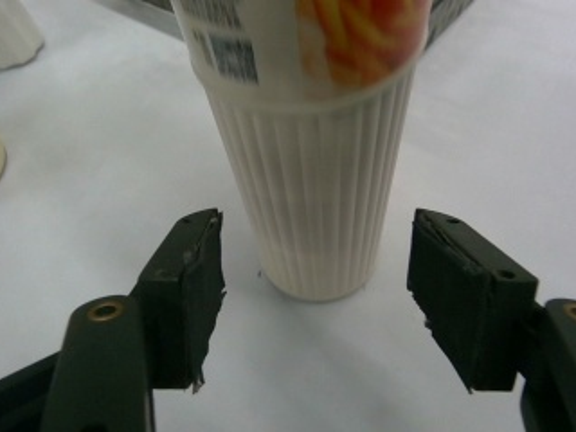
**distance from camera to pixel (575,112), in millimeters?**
Approx. 214 mm

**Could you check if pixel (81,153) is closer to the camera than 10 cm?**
No

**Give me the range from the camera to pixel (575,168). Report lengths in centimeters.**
Approx. 19.5 cm

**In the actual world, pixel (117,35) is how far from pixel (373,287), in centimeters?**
Approx. 27.5 cm

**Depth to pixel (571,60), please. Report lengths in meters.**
Approx. 0.236 m

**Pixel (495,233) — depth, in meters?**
Approx. 0.182 m

